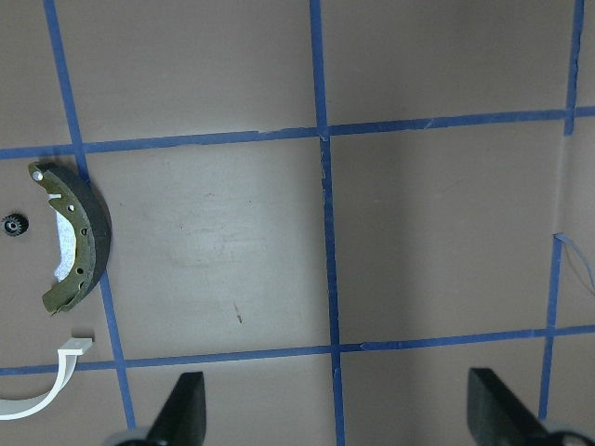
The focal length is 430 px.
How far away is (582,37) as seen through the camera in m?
0.403

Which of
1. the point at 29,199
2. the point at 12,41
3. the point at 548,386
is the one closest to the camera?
the point at 12,41

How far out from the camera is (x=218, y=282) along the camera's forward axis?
1.507 ft

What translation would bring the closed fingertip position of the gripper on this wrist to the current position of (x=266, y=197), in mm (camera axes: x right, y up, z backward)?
(-47, 85, -276)

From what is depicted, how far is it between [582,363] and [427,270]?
221 mm

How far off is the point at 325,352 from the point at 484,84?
0.323m

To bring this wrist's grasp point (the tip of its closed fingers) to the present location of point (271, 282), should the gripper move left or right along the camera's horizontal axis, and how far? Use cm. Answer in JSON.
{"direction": "left", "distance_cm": 4.2}

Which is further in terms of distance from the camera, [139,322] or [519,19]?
[139,322]

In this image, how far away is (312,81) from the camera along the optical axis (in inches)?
16.11

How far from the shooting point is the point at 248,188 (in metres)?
0.434

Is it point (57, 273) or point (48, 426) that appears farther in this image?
point (48, 426)

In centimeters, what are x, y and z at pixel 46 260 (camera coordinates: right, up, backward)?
(-26.5, -3.8, -45.0)

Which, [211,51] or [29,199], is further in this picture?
[29,199]

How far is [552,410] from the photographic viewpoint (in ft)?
1.663

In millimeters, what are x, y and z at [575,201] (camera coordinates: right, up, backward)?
(283, 24, -443)

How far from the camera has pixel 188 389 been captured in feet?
0.429

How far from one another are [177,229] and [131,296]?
9.2 cm

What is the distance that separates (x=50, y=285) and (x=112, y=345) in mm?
91

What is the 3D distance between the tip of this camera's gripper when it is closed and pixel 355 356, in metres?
0.340

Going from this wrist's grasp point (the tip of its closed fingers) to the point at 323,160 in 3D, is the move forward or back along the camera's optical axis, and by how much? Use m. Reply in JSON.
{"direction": "forward", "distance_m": 0.268}

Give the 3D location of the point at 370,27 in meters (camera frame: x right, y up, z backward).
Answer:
(0.065, 0.182, -0.398)

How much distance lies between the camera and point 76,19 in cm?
39.2

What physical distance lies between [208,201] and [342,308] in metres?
0.183

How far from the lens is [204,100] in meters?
0.412

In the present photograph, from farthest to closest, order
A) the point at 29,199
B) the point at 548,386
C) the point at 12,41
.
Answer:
the point at 548,386 → the point at 29,199 → the point at 12,41

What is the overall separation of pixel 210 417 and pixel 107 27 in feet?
1.395

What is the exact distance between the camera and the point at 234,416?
50.1 centimetres
